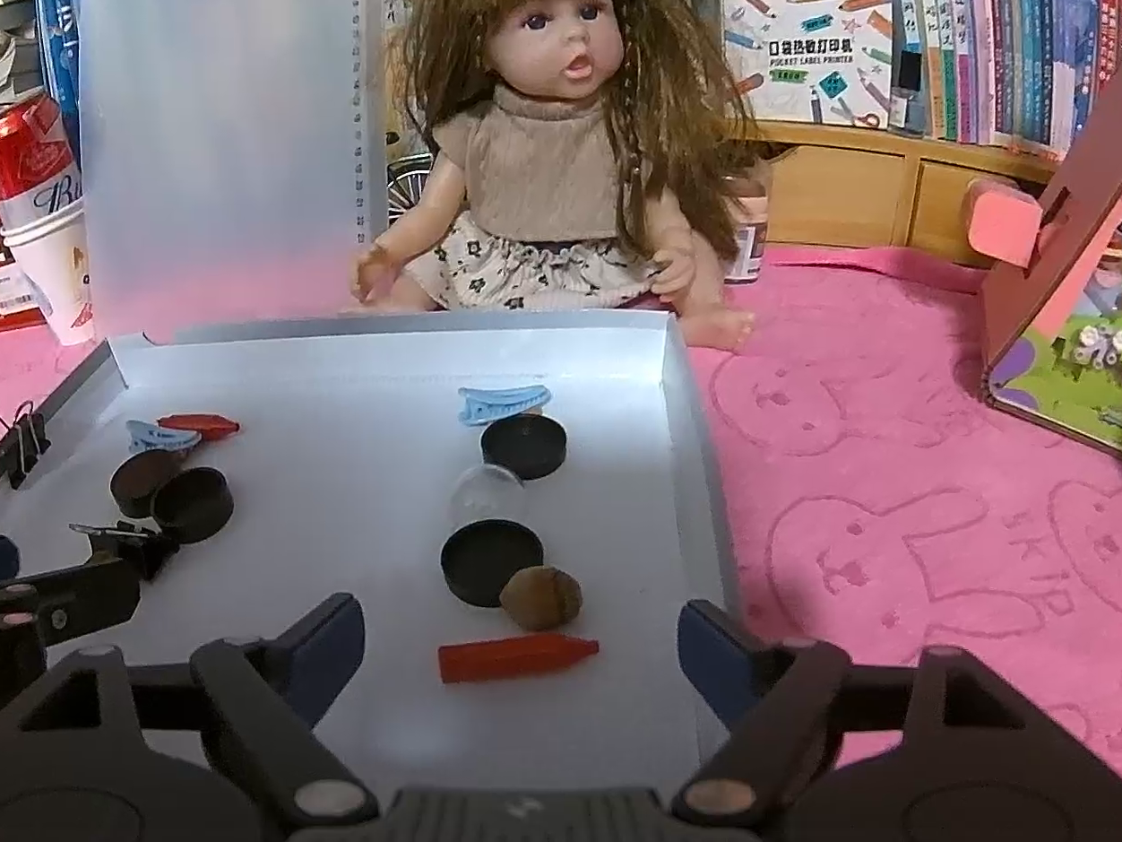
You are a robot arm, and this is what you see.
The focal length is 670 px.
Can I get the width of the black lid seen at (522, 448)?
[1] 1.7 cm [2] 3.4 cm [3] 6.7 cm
2

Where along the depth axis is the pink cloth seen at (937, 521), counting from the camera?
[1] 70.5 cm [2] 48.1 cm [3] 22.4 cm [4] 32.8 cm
3

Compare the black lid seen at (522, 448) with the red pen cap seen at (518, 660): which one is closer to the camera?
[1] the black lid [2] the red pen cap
2

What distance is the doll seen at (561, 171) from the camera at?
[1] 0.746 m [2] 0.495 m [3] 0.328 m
3

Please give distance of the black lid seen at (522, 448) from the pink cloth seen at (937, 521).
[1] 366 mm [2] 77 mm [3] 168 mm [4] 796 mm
3

